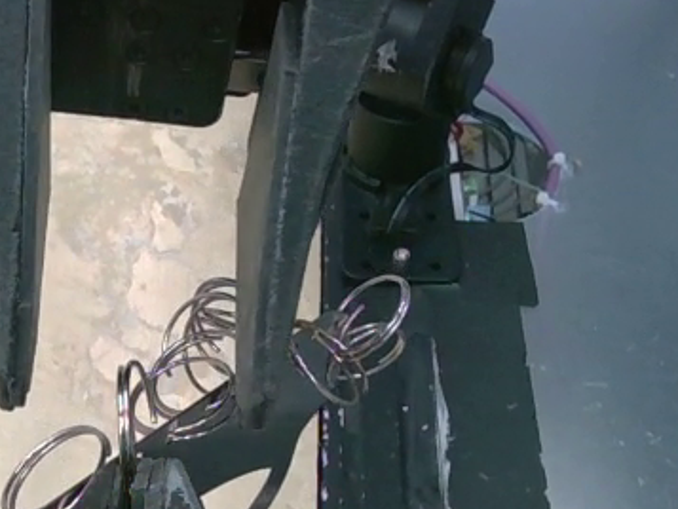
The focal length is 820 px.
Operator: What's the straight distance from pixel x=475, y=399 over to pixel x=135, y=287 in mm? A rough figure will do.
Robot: Approximately 209 mm.
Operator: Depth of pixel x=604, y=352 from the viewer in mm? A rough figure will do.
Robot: Approximately 481 mm.
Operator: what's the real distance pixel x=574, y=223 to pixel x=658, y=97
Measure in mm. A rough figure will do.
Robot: Approximately 145 mm.
